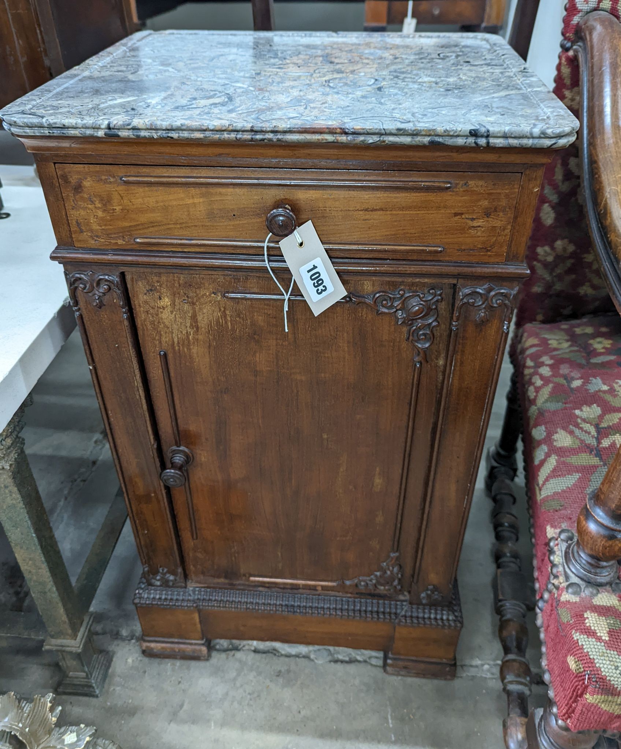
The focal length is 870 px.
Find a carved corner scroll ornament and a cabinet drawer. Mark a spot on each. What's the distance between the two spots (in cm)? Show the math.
Carved corner scroll ornament: pixel (408, 313), depth ~ 78.2 cm
Cabinet drawer: pixel (311, 194), depth ~ 72.4 cm
Gap across the image ~ 12.9 cm
Depth gap = 78.2 - 72.4 = 5.8 cm
Total distance = sqrt(gap across the image**2 + depth gap**2) = sqrt(12.9**2 + 5.8**2) = 14.1 cm
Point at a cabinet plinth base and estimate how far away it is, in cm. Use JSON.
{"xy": [301, 625], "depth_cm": 105.4}
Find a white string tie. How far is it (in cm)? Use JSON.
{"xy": [276, 280], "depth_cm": 76.7}
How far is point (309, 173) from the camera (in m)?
0.714
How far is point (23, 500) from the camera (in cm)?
87.7
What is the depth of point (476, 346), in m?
0.791
